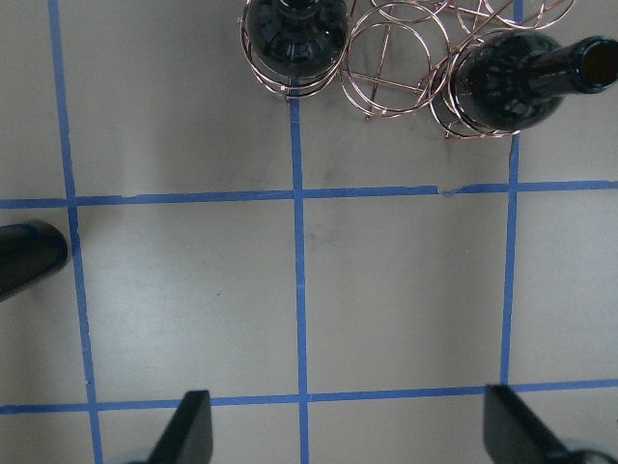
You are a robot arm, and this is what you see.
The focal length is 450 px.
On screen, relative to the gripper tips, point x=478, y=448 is lower.
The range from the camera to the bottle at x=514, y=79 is 0.300 m.
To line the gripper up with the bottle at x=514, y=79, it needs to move 0.124 m right.
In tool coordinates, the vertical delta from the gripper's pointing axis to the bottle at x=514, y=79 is 0.148 m up.
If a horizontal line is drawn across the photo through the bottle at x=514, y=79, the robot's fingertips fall below it.
